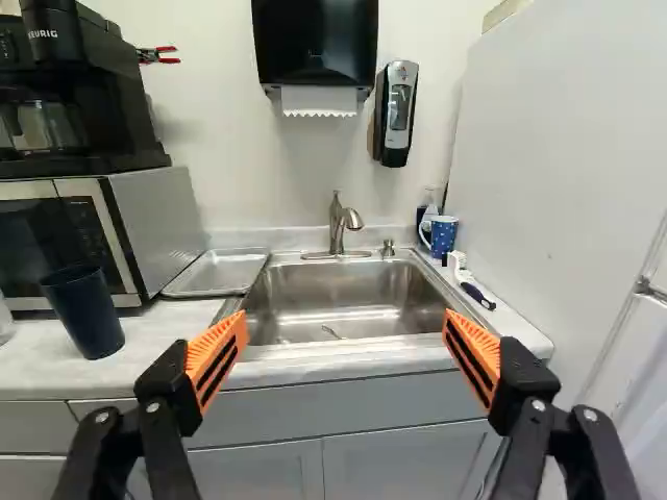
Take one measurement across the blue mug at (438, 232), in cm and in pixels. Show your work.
Physical size ≈ 14.8 cm
Opposite edges: (434, 258), (442, 216)
Apparent size = √((442 − 434)² + (258 − 216)²) = 43 px
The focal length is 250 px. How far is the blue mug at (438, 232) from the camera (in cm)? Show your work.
Distance = focal length × physical size ÷ apparent size = 250 × 14.8 ÷ 43 = 86.0 cm
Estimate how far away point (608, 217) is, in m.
0.389
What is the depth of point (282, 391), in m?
0.461
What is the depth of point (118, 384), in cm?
42.8
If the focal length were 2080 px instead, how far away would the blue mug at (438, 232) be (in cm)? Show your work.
Distance = focal length × physical size ÷ apparent size = 2080 × 14.8 ÷ 43 = 715.9 cm
